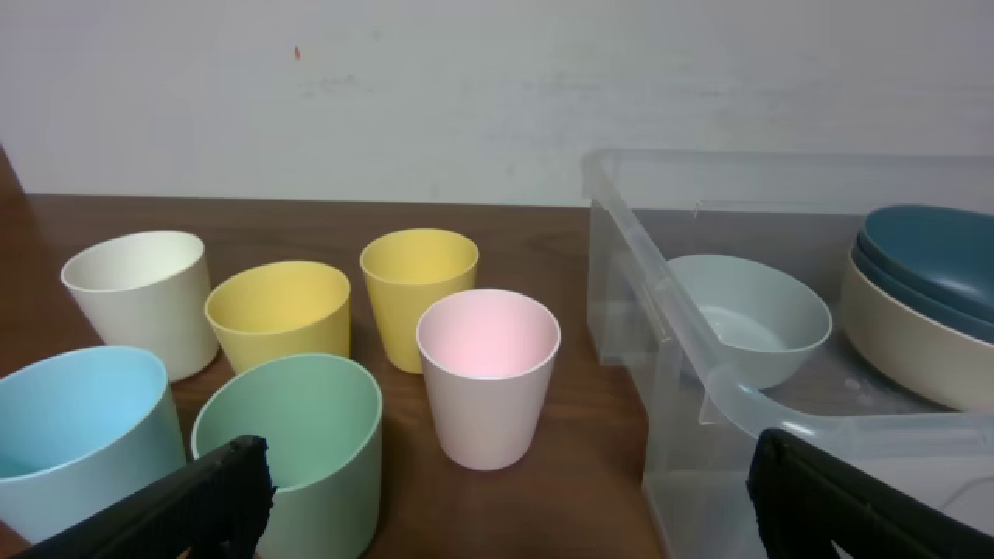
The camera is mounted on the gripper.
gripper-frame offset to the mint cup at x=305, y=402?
In the end effector's own frame, reaching the mint cup at x=305, y=402 takes a move of 9.7 centimetres to the left, 9.4 centimetres down and 12.9 centimetres forward.
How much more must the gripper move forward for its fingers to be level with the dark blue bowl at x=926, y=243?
Still 23.7 centimetres.
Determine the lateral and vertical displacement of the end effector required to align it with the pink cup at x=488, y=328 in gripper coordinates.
Aligning the claw with the pink cup at x=488, y=328 in gripper coordinates takes 0.7 centimetres to the left and 8.7 centimetres down.
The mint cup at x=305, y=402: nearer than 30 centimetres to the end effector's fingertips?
yes
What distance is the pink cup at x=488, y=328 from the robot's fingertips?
Around 20.9 centimetres to the pink cup at x=488, y=328.
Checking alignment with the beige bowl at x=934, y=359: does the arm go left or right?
Right, judging by the image.
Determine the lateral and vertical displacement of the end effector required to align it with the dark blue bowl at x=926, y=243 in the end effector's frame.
The gripper should go 28.2 centimetres to the right and 5.0 centimetres down.
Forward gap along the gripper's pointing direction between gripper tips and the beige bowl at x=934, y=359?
Looks like 18.3 centimetres.
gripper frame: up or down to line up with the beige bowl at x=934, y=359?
For pointing at the beige bowl at x=934, y=359, the required vertical shift in the end effector's frame is down.
